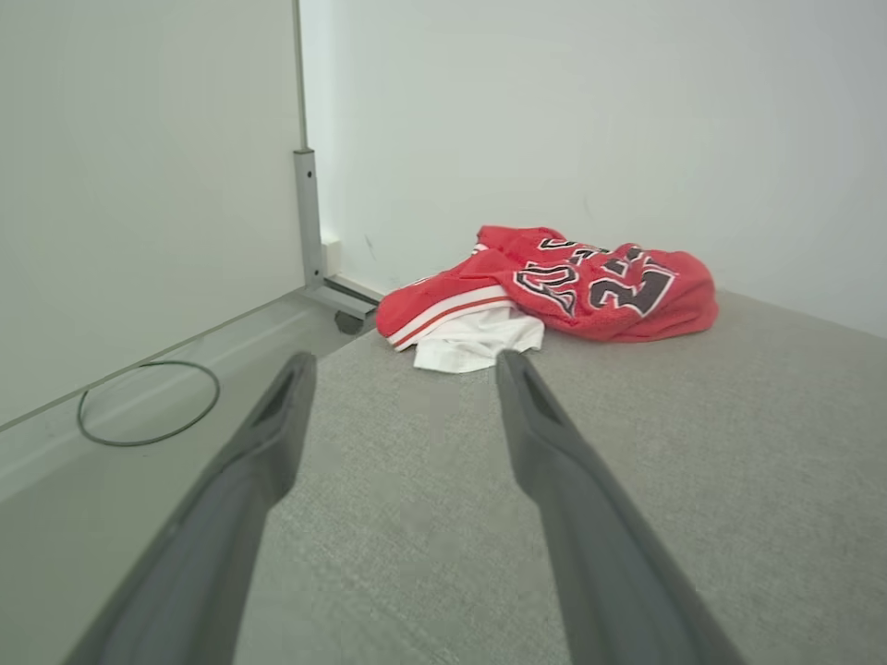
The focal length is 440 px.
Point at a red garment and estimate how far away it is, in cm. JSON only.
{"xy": [632, 294], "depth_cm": 35.0}
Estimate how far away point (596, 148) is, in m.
0.639
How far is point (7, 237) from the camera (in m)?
0.538
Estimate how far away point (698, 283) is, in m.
0.345
